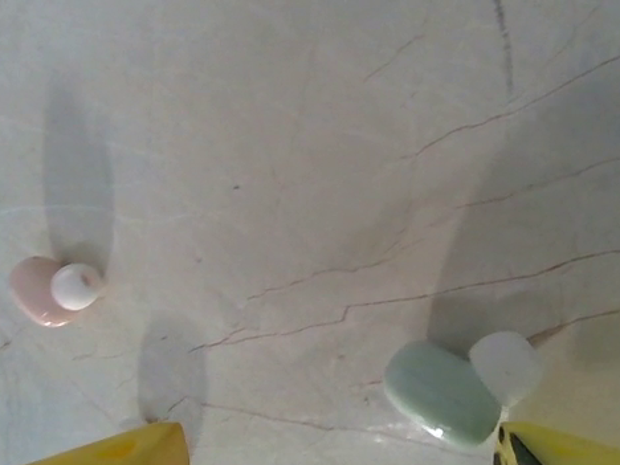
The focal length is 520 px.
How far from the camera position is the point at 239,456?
137mm

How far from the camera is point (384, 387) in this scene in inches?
4.24

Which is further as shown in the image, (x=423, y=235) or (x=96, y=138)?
(x=96, y=138)

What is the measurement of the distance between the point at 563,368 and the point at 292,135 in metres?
0.066

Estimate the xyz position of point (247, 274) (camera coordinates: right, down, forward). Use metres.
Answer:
(-0.014, 0.010, 0.119)

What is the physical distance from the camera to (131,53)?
0.119 metres

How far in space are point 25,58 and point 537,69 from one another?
125mm

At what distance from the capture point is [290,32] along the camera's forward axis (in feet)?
0.322

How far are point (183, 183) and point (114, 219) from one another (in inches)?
1.09

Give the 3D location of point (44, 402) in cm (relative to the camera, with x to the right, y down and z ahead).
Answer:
(-9.3, 5.9, 18.2)

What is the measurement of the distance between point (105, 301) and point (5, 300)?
52 millimetres

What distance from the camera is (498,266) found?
0.089 meters

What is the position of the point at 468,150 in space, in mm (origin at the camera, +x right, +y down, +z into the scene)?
(27, -14, 87)

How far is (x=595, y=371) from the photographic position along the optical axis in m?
0.085

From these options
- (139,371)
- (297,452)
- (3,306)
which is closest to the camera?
(297,452)

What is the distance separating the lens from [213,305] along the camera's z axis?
12.7 centimetres

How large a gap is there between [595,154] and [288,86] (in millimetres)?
56

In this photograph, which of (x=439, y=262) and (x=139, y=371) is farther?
(x=139, y=371)

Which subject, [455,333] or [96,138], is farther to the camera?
[96,138]

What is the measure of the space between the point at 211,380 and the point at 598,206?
100 millimetres

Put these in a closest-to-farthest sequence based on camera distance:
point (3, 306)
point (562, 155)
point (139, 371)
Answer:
point (562, 155), point (139, 371), point (3, 306)

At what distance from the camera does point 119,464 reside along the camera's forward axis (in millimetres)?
74

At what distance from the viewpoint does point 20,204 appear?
157mm
